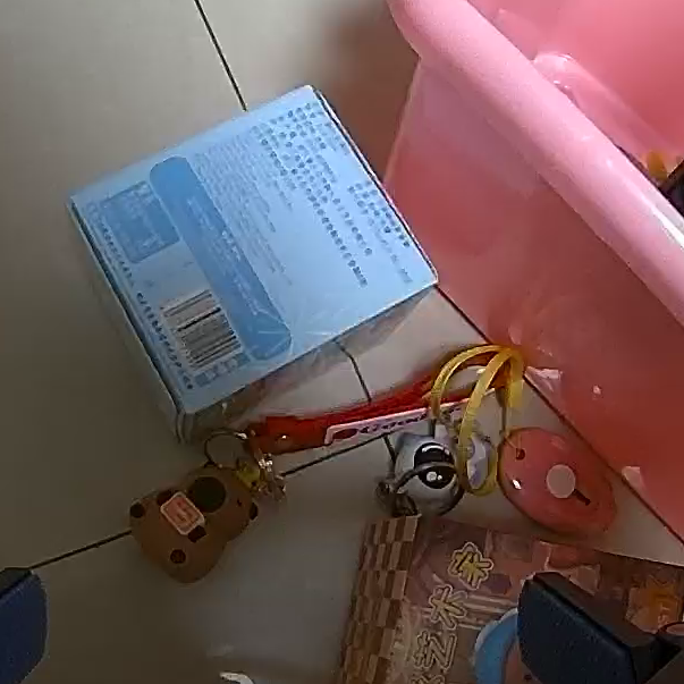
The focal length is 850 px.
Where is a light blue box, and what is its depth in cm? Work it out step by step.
Pixel: (247, 246)
Edges: (123, 315), (376, 178)
Size in the image = √((376 - 123)² + (315 - 178)²) = 288 px
True size ≈ 9.2 cm
Distance = focal length × true size / size in the image = 850 × 9.2 / 288 = 27.2 cm
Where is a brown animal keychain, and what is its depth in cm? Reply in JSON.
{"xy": [191, 513], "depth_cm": 28.2}
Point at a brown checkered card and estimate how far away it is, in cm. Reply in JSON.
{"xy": [452, 632], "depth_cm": 25.0}
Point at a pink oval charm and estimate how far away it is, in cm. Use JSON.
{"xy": [554, 483], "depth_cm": 31.9}
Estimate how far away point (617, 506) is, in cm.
32.9
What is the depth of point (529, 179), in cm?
22.6
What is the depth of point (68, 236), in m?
0.328
